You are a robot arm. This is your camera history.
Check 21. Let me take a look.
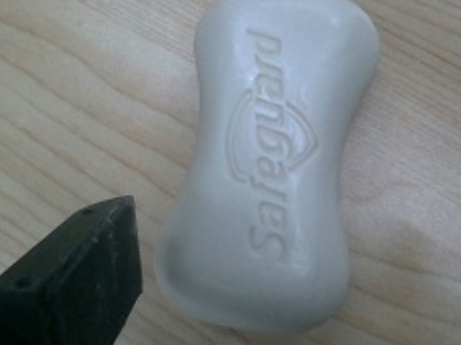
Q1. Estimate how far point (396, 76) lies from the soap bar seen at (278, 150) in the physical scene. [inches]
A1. roughly 2 inches

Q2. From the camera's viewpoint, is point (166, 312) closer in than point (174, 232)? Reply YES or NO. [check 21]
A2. NO.

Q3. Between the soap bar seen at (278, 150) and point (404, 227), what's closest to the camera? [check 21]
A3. The soap bar seen at (278, 150), I think.

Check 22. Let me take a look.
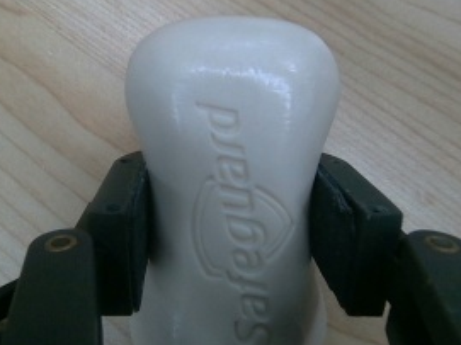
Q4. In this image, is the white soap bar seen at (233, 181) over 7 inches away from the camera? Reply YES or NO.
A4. NO.

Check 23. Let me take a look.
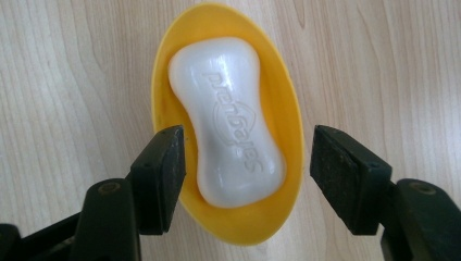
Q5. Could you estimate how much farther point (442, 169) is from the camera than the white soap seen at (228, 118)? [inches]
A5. It's 3 inches deeper.

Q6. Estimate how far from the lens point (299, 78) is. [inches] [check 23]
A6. Estimated at 7 inches.

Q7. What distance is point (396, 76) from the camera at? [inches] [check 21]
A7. 5 inches.

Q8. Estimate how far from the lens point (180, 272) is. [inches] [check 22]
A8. Depth: 3 inches.

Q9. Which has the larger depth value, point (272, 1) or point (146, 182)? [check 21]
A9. Point (146, 182) is the more distant one.

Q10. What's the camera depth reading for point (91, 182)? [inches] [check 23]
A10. About 7 inches.

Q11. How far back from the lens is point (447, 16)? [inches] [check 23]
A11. It's 8 inches away.

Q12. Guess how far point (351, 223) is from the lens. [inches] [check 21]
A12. Looks like 5 inches.

